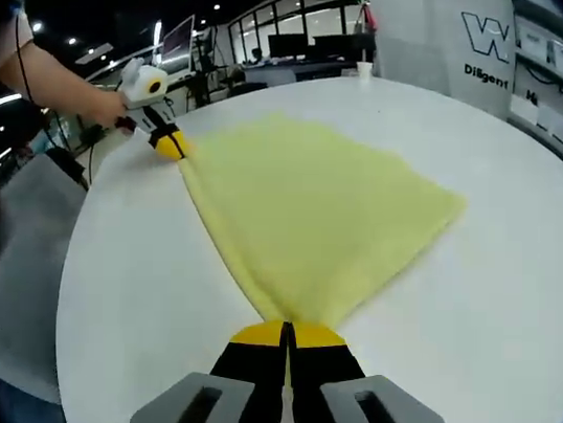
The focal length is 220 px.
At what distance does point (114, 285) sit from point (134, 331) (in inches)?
2.36

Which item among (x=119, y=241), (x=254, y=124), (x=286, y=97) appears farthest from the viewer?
(x=286, y=97)

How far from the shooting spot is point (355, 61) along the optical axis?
6.626 ft

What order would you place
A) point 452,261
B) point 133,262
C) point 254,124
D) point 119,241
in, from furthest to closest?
1. point 254,124
2. point 119,241
3. point 133,262
4. point 452,261

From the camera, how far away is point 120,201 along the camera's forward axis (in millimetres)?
269

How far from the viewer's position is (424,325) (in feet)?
0.34

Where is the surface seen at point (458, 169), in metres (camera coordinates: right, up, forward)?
(0.237, 0.060, 0.224)

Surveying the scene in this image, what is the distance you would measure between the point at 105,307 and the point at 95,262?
7.4 centimetres

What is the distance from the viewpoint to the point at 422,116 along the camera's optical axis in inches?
15.35

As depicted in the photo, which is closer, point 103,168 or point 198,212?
point 198,212

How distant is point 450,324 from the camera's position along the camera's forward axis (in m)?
0.10

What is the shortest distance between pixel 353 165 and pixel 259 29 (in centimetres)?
599.9

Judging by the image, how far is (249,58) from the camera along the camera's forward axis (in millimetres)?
4788

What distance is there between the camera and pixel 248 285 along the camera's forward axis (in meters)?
0.14

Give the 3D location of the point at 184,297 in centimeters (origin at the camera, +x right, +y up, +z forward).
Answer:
(-7.1, -6.2, 14.3)

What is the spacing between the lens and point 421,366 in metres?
0.08

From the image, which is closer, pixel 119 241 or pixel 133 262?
pixel 133 262

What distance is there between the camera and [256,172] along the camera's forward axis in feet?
0.82

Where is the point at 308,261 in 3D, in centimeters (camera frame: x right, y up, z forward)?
(1.8, -3.4, 14.7)

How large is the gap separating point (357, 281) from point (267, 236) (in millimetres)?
77

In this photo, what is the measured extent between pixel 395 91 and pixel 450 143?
0.44 m

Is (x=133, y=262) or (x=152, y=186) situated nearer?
(x=133, y=262)

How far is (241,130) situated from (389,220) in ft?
0.99
